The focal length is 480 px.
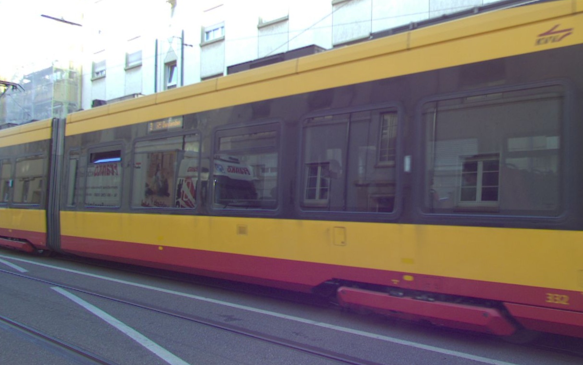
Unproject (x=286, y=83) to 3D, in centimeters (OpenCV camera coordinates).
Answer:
(-6, -127, 638)

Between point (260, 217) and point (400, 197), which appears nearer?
point (400, 197)

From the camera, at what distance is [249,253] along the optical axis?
665 centimetres

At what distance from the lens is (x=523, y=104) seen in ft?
20.3

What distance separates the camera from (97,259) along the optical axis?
32.2ft

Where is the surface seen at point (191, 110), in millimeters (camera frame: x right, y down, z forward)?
(-1572, -1123, 7774)

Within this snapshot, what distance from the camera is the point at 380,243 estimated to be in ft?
17.1

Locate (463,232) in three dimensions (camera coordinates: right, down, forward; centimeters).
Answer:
(168, 47, 455)

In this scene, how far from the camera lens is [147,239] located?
8412 mm

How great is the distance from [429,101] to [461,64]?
500 millimetres

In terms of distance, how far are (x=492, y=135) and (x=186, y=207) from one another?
4.87 m

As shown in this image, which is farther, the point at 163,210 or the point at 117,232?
the point at 117,232

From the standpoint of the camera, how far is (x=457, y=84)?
15.2ft

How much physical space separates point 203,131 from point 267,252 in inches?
91.2

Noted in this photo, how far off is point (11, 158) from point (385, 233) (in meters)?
11.5

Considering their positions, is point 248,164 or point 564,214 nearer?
point 564,214

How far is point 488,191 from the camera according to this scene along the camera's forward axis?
445cm

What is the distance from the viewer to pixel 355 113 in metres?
5.57

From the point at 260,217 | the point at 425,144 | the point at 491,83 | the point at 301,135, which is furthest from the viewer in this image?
the point at 301,135

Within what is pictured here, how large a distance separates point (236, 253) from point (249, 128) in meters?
1.71

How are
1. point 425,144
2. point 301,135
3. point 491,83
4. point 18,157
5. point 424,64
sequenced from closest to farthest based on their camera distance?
point 491,83 < point 424,64 < point 425,144 < point 301,135 < point 18,157

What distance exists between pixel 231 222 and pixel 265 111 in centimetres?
160

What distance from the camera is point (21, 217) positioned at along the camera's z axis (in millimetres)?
12338
